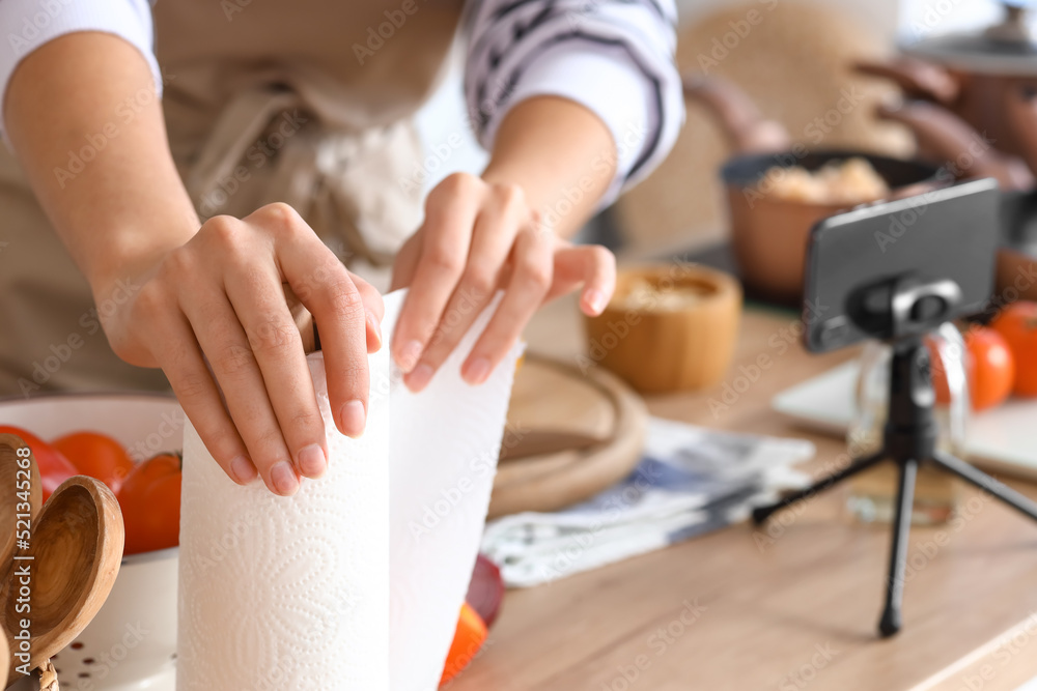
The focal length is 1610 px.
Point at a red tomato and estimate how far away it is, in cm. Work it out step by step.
Pixel: (151, 505)
Edge pixels: (145, 551), (160, 454)
Span in the image = sqrt((160 - 145)^2 + (551 - 454)^2) = 98 px
Physical span: about 4.9 cm
Depth = focal length * physical span / span in the image = 1610 * 4.9 / 98 = 80.5 cm
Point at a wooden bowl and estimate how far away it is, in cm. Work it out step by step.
Pixel: (668, 327)
Edge pixels: (587, 352), (740, 305)
Span in the image = sqrt((740 - 587)^2 + (352 - 305)^2) = 160 px
Physical span: about 12.4 cm
Depth = focal length * physical span / span in the image = 1610 * 12.4 / 160 = 124.8 cm
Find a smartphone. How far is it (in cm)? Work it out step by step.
Pixel: (900, 265)
Edge pixels: (803, 315), (998, 218)
Span in the image = sqrt((998 - 803)^2 + (315 - 218)^2) = 218 px
Physical span: about 13.1 cm
Depth = focal length * physical span / span in the image = 1610 * 13.1 / 218 = 96.7 cm
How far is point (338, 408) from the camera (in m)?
0.726
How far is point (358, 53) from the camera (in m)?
1.117
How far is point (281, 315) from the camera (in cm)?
72.2
